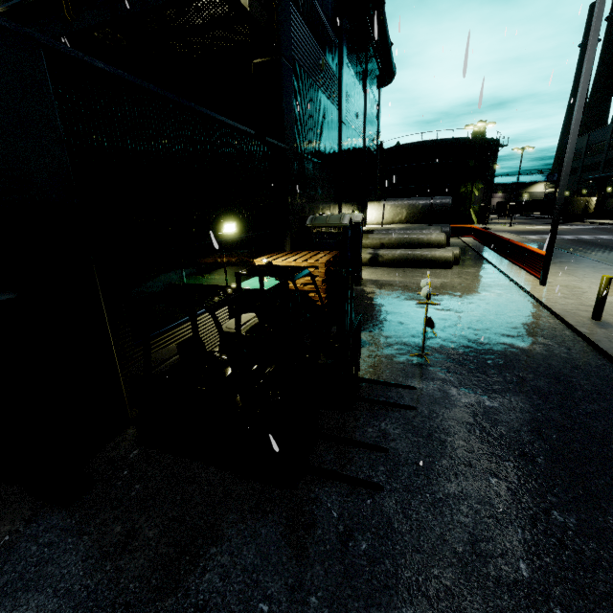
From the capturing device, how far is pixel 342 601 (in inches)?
103

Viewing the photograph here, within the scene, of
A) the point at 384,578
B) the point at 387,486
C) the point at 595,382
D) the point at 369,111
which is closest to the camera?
the point at 384,578

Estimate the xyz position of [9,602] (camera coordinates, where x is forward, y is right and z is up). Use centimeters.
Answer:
(268, -260, -260)

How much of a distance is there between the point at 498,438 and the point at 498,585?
6.81 ft

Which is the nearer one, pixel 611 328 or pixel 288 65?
pixel 611 328

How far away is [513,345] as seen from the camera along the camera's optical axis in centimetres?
723

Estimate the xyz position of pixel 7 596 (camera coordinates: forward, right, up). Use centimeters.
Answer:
(273, -267, -258)

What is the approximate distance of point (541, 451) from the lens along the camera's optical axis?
4125 millimetres

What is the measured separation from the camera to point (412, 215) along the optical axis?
69.4ft

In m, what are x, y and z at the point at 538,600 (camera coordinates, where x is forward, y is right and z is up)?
(2.59, 1.96, -2.48)

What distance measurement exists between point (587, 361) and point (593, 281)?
8.25 metres

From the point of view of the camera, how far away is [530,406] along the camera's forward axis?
504 centimetres

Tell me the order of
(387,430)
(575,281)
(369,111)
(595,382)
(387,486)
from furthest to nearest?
1. (369,111)
2. (575,281)
3. (595,382)
4. (387,430)
5. (387,486)

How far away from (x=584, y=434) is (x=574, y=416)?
17.2 inches

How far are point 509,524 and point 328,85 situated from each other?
54.6ft

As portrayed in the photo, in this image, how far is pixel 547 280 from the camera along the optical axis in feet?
41.1

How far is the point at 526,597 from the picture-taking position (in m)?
2.61

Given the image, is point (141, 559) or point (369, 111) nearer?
point (141, 559)

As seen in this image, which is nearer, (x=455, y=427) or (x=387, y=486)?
(x=387, y=486)

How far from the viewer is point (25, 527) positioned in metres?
3.34

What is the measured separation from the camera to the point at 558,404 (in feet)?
16.6

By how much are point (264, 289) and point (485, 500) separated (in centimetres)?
467

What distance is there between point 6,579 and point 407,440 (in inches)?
180
